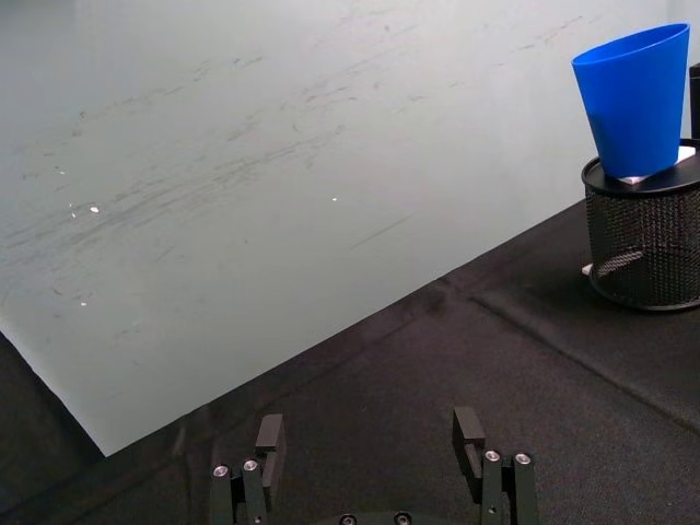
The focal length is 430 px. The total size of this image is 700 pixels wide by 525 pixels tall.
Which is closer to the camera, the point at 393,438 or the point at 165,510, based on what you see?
the point at 393,438

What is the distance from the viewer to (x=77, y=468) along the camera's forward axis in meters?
0.602

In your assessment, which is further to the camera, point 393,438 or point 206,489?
point 206,489

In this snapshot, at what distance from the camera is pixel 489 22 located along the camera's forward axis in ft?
2.329

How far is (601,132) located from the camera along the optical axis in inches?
11.06

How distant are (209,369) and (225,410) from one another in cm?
35.0

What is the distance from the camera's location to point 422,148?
734 millimetres

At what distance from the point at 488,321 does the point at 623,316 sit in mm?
100

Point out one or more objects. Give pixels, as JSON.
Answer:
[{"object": "black wire-mesh pen holder", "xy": [643, 245]}]

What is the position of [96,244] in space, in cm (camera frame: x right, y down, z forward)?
(-36.2, -1.7, 60.8)

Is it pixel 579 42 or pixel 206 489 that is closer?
pixel 206 489

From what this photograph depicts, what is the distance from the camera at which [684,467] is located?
0.703 ft

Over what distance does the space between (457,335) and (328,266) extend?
396 mm

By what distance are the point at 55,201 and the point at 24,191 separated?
35 millimetres

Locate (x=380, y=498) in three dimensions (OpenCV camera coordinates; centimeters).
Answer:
(1.8, 14.9, 26.3)

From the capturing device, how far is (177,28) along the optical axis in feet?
1.857

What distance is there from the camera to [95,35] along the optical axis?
1.769 ft

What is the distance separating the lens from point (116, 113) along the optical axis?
0.570 m
